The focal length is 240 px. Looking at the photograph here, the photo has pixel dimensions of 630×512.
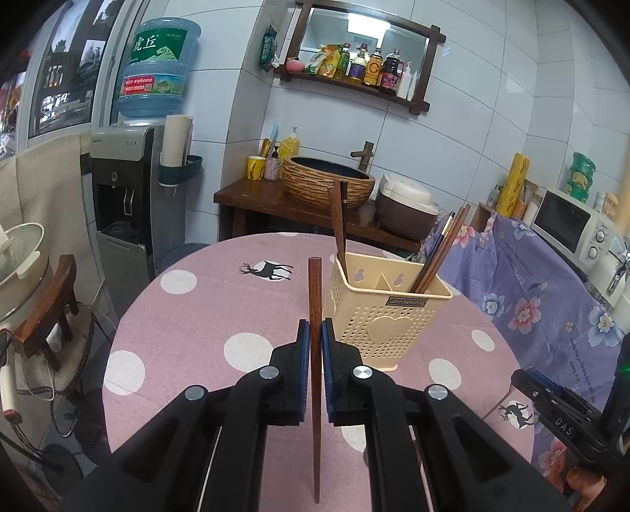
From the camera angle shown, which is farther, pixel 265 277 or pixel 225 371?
pixel 265 277

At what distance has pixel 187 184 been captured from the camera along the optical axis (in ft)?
2.868

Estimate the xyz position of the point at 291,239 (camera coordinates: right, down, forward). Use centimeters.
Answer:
(-6.3, -6.5, 62.9)

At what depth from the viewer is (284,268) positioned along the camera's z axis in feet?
1.683

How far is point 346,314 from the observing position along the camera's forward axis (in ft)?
0.817

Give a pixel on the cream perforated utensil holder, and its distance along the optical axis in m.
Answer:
(384, 315), 0.257 m

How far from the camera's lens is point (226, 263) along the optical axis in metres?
0.475

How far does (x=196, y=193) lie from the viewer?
89.5 centimetres

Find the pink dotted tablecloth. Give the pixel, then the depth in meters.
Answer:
(205, 315), 0.348 meters

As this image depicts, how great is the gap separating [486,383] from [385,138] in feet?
3.764

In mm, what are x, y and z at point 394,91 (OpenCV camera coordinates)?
(363, -795, 862)

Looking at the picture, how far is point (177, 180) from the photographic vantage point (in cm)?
66.6

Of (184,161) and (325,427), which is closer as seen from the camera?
(325,427)

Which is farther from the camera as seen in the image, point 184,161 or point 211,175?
point 211,175

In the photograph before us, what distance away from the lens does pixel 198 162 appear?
743 mm

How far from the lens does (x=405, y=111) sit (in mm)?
990

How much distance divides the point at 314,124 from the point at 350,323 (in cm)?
112.5

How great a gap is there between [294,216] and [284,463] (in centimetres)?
75.6

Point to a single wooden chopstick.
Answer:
(314, 311)

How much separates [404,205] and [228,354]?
2.290ft
